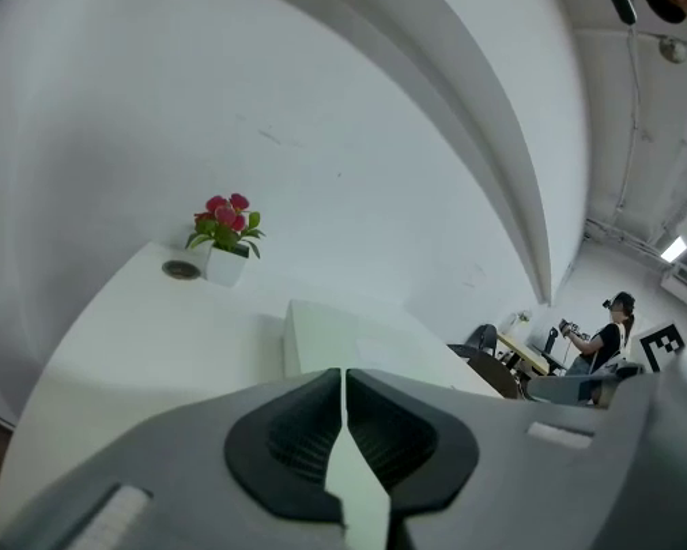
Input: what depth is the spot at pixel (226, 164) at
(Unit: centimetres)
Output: 35.0 centimetres
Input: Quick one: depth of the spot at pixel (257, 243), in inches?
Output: 17.7 inches
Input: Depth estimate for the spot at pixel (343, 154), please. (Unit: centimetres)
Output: 44.6 centimetres
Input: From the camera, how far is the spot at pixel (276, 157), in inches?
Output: 15.3 inches
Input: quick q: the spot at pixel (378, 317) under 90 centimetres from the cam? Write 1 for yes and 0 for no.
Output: 1
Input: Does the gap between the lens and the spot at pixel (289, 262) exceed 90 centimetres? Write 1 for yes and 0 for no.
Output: 0
